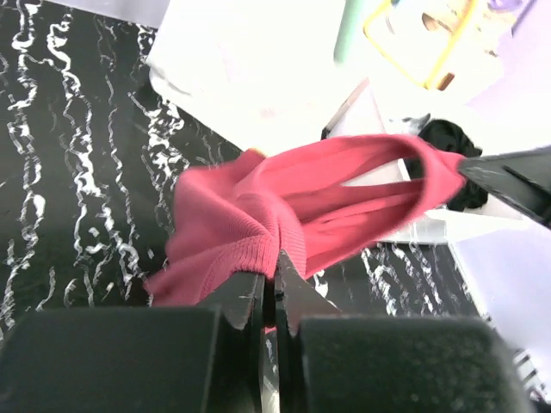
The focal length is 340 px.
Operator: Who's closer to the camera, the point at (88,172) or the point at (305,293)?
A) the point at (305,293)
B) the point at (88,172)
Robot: A
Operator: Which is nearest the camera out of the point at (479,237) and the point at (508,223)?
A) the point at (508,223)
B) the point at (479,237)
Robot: A
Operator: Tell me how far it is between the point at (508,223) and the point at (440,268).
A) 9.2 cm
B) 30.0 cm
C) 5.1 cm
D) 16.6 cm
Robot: D
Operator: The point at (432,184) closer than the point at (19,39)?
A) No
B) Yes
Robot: B
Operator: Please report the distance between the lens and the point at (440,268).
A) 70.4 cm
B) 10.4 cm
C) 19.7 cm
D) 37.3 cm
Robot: A
